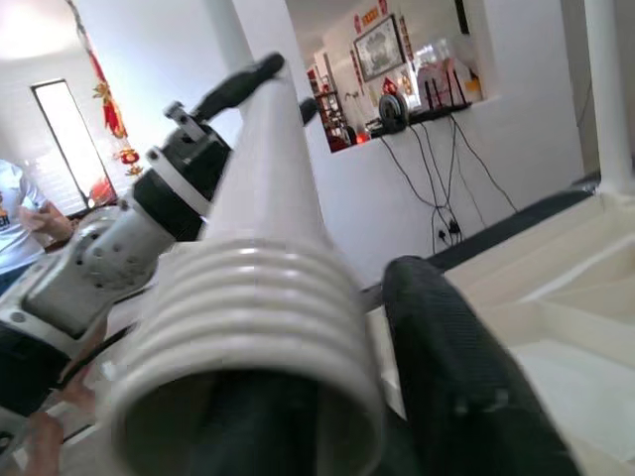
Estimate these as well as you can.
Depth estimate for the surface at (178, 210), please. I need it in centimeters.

26.7cm

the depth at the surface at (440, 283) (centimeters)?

7.8cm

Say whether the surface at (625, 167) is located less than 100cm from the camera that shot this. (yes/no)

Yes

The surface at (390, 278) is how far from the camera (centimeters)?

8.4cm

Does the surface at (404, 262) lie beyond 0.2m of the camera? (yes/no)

No

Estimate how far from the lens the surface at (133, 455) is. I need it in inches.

2.7in

